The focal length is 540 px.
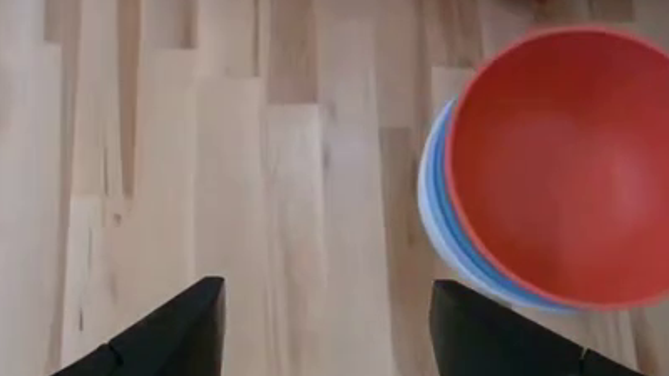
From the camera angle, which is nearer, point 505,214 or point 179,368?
point 179,368

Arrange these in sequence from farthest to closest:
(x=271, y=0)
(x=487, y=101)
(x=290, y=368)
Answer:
(x=271, y=0)
(x=290, y=368)
(x=487, y=101)

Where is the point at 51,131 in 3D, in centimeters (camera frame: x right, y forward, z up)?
(-20.5, 37.6, 4.1)

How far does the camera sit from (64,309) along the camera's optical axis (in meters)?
0.35

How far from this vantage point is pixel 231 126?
0.40m

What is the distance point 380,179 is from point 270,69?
0.12m

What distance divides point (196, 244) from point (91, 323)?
88 millimetres

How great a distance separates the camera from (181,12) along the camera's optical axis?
0.41 metres

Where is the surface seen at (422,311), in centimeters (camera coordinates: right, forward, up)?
(6.1, 38.3, -8.7)

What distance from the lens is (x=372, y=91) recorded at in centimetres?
42.1

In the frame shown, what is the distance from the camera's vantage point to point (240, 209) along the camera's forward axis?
0.38 metres

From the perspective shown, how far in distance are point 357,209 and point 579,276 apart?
0.488 ft

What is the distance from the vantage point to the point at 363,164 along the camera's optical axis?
1.327ft

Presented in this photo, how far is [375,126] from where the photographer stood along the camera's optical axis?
0.41 metres

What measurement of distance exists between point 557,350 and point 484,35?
0.41m

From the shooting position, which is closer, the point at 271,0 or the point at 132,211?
the point at 132,211

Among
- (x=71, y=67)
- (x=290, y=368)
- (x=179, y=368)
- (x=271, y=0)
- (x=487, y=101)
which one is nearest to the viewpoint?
(x=179, y=368)

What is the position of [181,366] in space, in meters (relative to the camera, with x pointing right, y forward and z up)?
(-0.021, 0.073, -0.025)

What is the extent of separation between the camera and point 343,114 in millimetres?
412

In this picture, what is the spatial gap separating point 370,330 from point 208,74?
0.726ft

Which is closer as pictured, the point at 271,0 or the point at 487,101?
the point at 487,101

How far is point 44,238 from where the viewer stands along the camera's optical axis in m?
0.36
